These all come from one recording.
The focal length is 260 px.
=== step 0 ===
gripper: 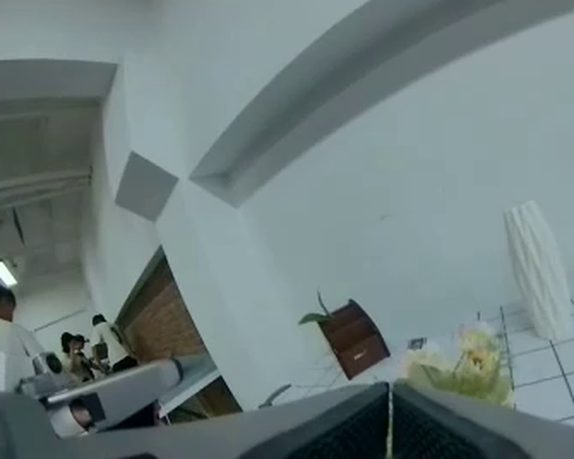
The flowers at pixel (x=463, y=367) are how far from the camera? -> Roughly 18.7 cm
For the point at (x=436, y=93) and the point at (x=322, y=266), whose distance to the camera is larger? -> The point at (x=322, y=266)
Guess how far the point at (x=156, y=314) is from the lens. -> Roughly 229.0 cm
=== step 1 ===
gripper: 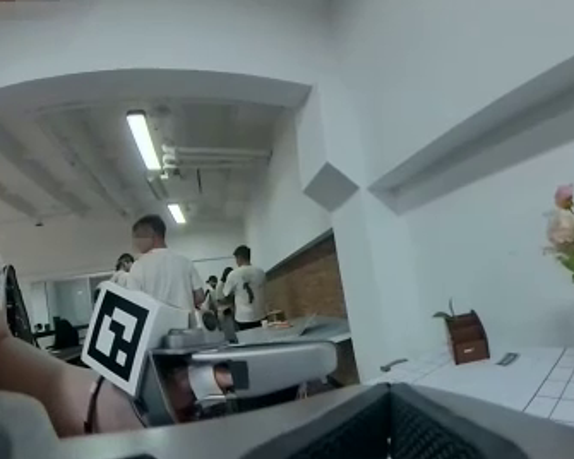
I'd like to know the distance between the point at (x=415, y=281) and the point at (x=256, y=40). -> Roughly 164.5 cm
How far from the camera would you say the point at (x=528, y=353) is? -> Roughly 42.2 cm
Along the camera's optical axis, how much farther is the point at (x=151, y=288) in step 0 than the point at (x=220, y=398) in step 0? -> Roughly 39.5 cm
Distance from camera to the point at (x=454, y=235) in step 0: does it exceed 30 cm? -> Yep
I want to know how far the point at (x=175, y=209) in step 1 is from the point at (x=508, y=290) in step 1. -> Roughly 552.9 cm
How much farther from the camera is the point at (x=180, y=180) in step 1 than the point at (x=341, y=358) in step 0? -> 359.9 cm
